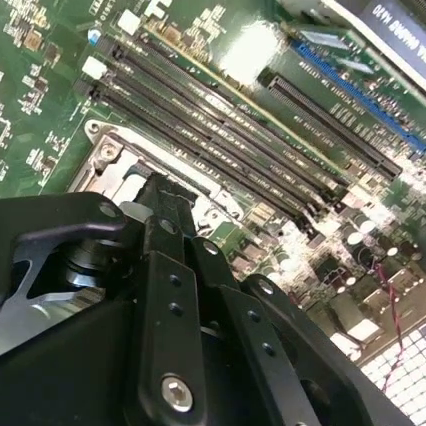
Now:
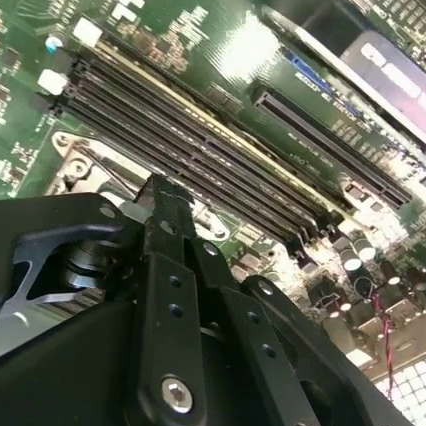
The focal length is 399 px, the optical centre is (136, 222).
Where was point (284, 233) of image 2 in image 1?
[293, 211]
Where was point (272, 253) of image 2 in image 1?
[281, 233]
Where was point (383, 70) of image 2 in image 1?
[389, 27]
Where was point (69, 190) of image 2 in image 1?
[97, 175]
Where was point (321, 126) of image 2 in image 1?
[322, 109]
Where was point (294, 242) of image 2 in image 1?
[303, 218]
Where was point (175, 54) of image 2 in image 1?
[197, 47]
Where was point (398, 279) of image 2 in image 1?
[396, 250]
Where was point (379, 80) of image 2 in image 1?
[386, 35]
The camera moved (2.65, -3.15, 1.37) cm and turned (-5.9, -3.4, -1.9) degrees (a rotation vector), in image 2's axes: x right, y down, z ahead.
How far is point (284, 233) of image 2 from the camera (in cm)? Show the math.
Match in image 1: (293, 211)
Lens distortion: small
Corrected for the turn = (293, 211) rotated by (5.9, 3.4, 1.9) degrees = (323, 175)
Disparity in y = 175 − 233 = -58 px
Pixels from centre = 175 − 222 = -47 px
Depth = (focal length × move down − pixels from centre × move ahead) / disparity = (399 × (-3.15) − (-47) × 1.37) / (-58) = (-1256.85 − (-64.39)) / (-58) = -1192.46 / (-58) = 20.6 cm
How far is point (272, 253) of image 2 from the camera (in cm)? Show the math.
Match in image 1: (281, 233)
Lens distortion: small
Corrected for the turn = (281, 233) rotated by (5.9, 3.4, 1.9) degrees = (309, 197)
Disparity in y = 197 − 253 = -56 px
Pixels from centre = 197 − 222 = -25 px
Depth = (focal length × move down − pixels from centre × move ahead) / disparity = (399 × (-3.15) − (-25) × 1.37) / (-56) = (-1256.85 − (-34.25)) / (-56) = -1222.6 / (-56) = 21.8 cm
